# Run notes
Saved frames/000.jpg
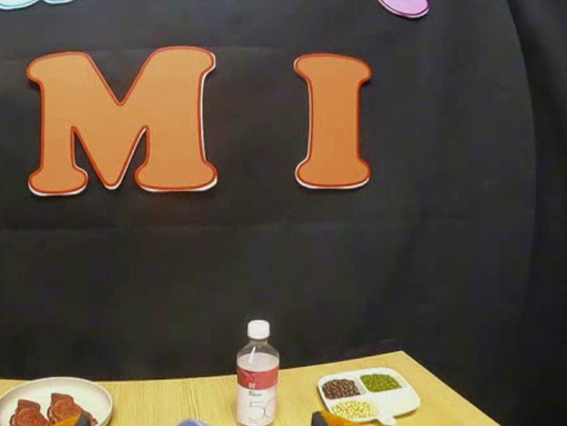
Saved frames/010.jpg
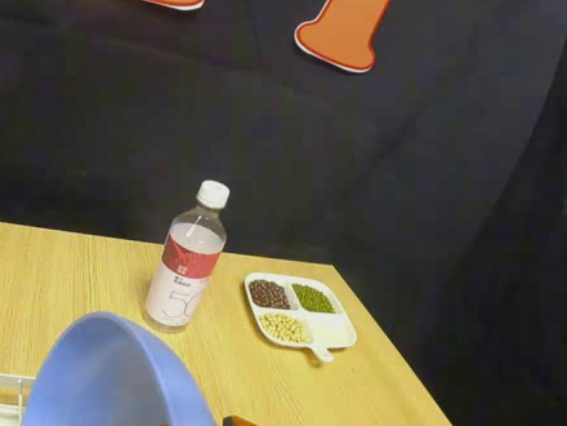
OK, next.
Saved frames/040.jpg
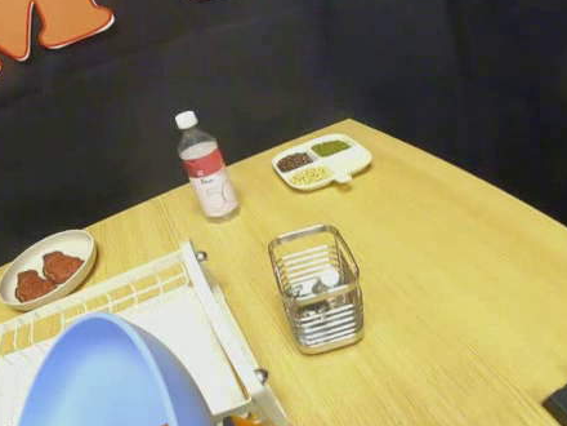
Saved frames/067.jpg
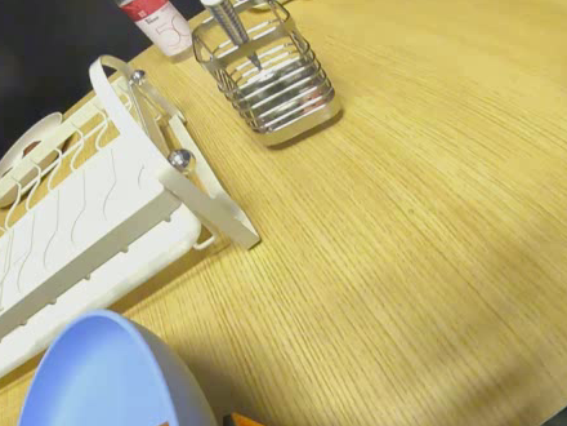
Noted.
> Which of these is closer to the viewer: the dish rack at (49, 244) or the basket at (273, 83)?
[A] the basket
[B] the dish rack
A
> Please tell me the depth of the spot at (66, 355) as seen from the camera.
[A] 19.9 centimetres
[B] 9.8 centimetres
A
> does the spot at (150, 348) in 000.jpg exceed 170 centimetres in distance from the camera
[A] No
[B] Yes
A
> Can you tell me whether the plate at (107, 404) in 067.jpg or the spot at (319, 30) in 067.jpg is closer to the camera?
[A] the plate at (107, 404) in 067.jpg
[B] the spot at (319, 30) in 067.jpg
A
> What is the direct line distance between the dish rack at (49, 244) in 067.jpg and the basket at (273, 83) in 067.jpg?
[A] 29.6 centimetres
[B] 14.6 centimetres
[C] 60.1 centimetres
A
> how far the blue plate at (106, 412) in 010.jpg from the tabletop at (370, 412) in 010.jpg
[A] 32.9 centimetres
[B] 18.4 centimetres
A
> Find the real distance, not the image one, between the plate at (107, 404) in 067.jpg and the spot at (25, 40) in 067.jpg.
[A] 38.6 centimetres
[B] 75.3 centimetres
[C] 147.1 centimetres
B
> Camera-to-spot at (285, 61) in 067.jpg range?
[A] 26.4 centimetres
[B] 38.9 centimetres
A
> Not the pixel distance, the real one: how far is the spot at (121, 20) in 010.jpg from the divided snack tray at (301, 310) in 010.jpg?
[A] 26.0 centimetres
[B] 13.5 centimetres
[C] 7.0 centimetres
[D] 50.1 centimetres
D
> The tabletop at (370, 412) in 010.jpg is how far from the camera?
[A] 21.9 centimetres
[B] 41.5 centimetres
B
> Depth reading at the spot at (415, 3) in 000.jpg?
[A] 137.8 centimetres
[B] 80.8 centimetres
B
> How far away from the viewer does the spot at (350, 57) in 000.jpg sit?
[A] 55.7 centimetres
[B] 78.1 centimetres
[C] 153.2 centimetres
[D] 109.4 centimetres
B
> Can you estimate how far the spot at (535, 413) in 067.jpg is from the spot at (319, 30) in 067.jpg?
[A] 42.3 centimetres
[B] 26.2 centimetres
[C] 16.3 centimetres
A
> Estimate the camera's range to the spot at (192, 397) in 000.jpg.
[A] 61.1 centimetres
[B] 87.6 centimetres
A
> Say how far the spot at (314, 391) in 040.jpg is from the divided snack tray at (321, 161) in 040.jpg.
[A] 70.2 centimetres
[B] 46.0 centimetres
B
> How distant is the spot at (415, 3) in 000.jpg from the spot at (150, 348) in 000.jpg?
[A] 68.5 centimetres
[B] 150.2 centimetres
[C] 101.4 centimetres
C
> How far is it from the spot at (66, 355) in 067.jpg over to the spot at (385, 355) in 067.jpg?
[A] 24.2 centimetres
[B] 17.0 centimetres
B
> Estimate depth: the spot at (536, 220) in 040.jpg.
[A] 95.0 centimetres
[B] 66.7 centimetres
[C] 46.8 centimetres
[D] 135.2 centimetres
C
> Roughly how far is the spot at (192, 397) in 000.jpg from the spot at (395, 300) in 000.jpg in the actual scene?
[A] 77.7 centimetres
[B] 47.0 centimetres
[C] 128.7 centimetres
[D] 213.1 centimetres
B
